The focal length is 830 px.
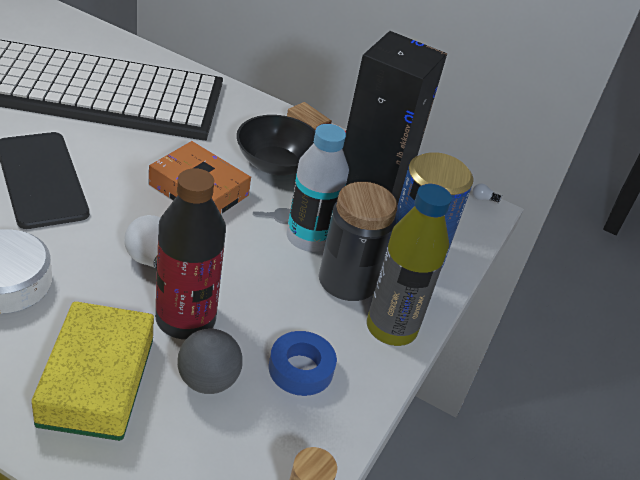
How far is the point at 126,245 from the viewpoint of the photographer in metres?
0.819

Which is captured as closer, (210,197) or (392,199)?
(210,197)

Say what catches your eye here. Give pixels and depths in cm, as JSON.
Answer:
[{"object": "box", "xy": [391, 110], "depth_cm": 85.3}, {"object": "bottle", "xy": [411, 268], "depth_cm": 74.4}]

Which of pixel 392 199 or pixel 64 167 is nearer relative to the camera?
pixel 392 199

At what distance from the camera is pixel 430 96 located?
87.7 cm

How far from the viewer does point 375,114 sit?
865 millimetres

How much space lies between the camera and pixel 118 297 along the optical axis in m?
0.803

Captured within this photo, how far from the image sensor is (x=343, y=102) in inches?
59.26

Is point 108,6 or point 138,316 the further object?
point 108,6

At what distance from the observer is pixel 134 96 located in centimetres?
102.7

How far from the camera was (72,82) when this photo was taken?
1026 mm

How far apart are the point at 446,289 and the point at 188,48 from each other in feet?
3.052

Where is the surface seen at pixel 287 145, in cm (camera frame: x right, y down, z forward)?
(-4.0, -11.5, 101.7)

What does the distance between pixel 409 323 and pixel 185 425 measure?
0.230 m

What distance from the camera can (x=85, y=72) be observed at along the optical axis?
3.433 feet

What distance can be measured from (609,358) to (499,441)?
1.380 feet

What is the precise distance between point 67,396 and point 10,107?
0.460 meters

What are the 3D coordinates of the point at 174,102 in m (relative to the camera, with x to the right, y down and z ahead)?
(-0.180, -0.170, 1.029)
